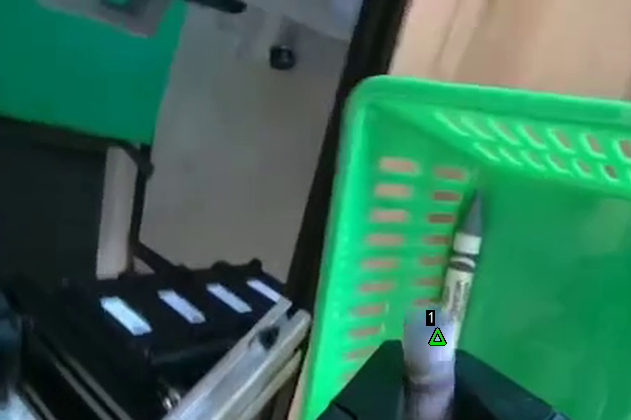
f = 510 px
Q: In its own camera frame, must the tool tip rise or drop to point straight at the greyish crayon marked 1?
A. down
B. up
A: B
